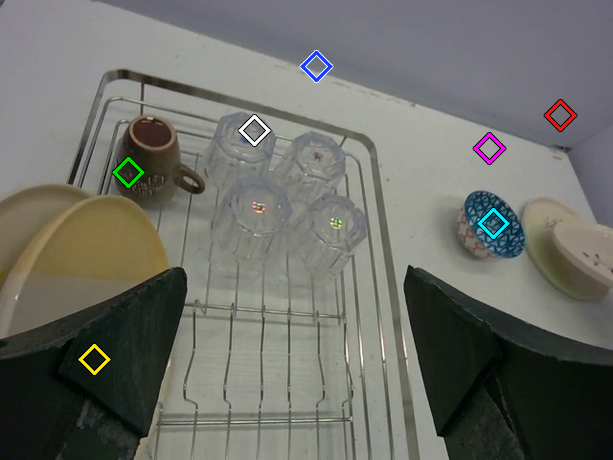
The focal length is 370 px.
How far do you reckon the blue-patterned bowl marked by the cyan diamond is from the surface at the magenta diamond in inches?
9.1
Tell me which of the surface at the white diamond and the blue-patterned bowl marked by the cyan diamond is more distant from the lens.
blue-patterned bowl marked by the cyan diamond
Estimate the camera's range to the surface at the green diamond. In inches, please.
14.4
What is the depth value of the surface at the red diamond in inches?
32.2
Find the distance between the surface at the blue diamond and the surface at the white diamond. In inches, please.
13.7
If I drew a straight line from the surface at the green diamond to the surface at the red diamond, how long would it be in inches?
34.7
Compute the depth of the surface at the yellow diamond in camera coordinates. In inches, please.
3.4
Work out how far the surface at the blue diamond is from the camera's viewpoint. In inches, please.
26.9
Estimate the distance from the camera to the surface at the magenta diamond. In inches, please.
30.2
